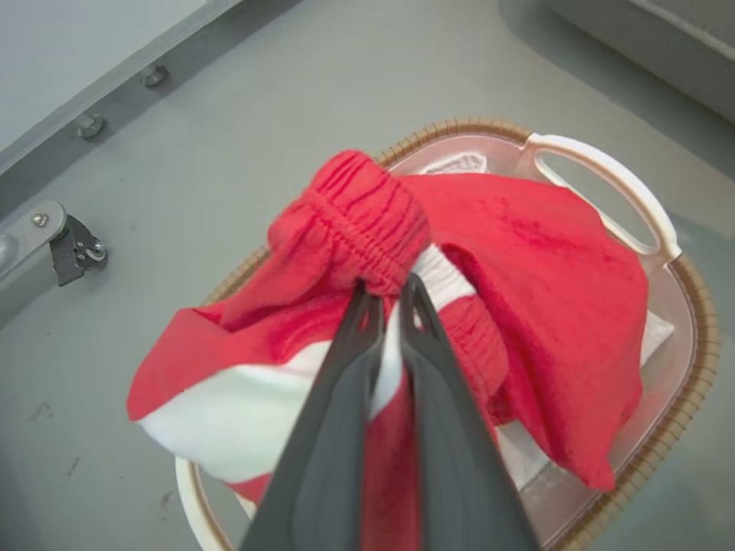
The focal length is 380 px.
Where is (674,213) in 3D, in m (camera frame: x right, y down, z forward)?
(0.318, -0.064, 0.367)

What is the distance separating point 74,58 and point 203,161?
16.5 cm

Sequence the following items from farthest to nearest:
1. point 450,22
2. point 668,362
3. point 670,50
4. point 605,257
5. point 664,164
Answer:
point 450,22 > point 664,164 > point 670,50 > point 668,362 > point 605,257

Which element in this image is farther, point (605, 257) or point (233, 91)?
point (233, 91)

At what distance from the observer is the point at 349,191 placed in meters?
0.093

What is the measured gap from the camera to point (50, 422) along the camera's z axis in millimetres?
399

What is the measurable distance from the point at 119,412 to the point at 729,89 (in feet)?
2.204

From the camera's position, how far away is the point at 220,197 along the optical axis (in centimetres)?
44.9

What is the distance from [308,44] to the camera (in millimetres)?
503

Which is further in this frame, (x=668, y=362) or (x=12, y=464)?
(x=12, y=464)

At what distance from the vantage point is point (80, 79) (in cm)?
41.3

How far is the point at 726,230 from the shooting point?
35.4 cm

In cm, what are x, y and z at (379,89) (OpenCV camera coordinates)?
(1.6, -23.6, 46.3)

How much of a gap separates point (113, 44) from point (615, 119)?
1.890 ft

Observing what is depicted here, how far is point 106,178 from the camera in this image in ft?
1.587

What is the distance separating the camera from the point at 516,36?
45.8 cm

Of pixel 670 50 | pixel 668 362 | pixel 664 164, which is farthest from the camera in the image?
pixel 664 164

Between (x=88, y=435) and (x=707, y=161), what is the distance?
717 millimetres

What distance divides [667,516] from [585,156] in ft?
1.031

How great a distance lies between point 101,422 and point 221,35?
52.9 centimetres

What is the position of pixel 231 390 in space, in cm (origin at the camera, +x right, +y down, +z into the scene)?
(-3.5, 3.0, 9.9)

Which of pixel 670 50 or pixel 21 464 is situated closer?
pixel 670 50

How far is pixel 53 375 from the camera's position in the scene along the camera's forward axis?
0.414 m
